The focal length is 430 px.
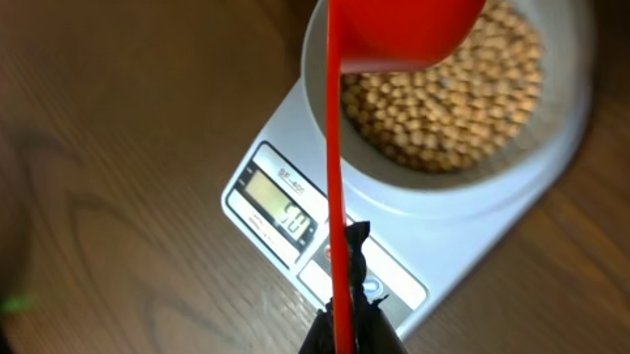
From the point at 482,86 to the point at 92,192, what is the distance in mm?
323

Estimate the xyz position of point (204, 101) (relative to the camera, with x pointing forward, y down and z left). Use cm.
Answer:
(32.9, -5.7, 8.3)

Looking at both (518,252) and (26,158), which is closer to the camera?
(518,252)

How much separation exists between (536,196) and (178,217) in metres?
0.251

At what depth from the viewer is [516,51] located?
0.647 feet

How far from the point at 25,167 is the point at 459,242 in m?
0.393

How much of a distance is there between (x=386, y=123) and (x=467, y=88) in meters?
0.043

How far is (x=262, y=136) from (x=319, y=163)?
0.046 m

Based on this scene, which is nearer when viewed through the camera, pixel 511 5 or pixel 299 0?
pixel 511 5

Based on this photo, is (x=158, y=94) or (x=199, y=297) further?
(x=158, y=94)

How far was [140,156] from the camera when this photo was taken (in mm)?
350

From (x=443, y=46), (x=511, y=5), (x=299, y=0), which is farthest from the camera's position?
(x=299, y=0)

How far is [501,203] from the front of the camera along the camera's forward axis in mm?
211

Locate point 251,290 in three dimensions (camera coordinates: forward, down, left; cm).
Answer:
(30.3, 8.1, 4.5)

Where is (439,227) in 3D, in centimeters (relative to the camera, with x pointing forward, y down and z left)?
(23.0, 2.8, -6.9)

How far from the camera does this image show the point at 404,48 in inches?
3.03

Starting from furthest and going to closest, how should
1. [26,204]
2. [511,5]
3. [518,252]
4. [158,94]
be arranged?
[26,204], [158,94], [518,252], [511,5]

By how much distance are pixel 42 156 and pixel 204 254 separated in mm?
197

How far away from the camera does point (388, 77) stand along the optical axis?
0.222 meters

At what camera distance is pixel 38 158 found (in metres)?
0.399

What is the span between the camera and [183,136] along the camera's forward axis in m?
0.335

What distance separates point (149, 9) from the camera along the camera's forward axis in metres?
0.356

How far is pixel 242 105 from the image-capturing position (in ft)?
1.033
